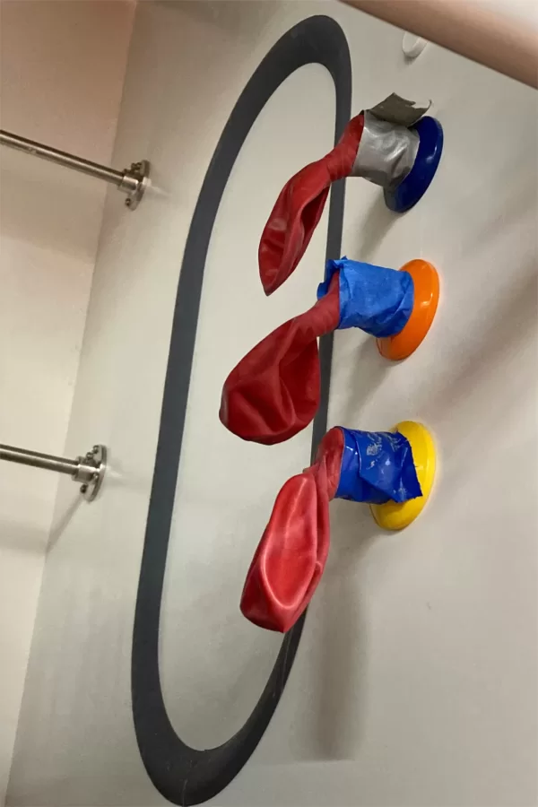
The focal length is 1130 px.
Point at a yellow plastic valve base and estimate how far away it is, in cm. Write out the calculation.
Location: (423, 474)
Endpoints: (395, 529), (425, 427)
Size in the image = √((425 − 395)² + (529 − 427)²) = 106 px
Physical size ≈ 5.5 cm
Depth = focal length × physical size ÷ size in the image = 1130 × 5.5 ÷ 106 = 58.6 cm
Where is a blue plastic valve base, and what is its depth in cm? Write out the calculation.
Location: (419, 167)
Endpoints: (399, 212), (438, 120)
Size in the image = √((438 − 399)² + (212 − 120)²) = 100 px
Physical size ≈ 5.6 cm
Depth = focal length × physical size ÷ size in the image = 1130 × 5.6 ÷ 100 = 63.3 cm
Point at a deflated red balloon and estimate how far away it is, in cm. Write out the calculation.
Location: (294, 542)
Endpoints: (264, 627), (337, 428)
Size in the image = √((337 − 264)² + (627 − 428)²) = 212 px
Physical size ≈ 10.0 cm
Depth = focal length × physical size ÷ size in the image = 1130 × 10.0 ÷ 212 = 53.3 cm
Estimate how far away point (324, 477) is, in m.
0.567
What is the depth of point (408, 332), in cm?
61.2
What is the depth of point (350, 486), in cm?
57.3
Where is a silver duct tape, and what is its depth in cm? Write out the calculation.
Location: (385, 151)
Endpoints: (381, 186), (388, 123)
Size in the image = √((388 − 381)² + (186 − 123)²) = 63 px
Physical size ≈ 3.6 cm
Depth = focal length × physical size ÷ size in the image = 1130 × 3.6 ÷ 63 = 64.6 cm
